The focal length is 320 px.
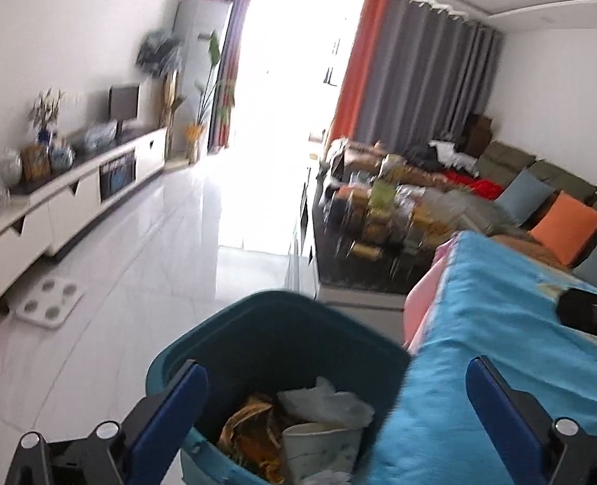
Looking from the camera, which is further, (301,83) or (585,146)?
(301,83)

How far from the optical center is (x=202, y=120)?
9.951ft

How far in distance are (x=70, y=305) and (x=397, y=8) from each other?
150.08 inches

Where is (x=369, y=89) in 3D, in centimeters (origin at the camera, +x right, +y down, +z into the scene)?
(73.2, -170.0, 320.2)

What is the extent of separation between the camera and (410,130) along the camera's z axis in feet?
11.068

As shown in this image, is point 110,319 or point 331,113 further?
point 331,113

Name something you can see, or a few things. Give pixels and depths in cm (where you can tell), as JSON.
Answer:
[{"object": "trash", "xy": [315, 432]}, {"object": "bin", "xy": [235, 474], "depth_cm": 15.3}]

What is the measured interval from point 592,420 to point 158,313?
132.5 centimetres

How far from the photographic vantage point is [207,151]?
3.428 metres

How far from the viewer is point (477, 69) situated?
9.670 ft

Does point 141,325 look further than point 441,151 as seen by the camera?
No

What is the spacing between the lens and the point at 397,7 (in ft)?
8.915

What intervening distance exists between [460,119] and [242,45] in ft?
8.564

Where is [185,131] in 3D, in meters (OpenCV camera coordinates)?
(-1.131, -1.097, 2.919)

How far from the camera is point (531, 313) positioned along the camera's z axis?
0.905ft

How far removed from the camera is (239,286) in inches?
57.52

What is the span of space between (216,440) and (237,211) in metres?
1.987

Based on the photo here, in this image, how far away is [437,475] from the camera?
123 mm
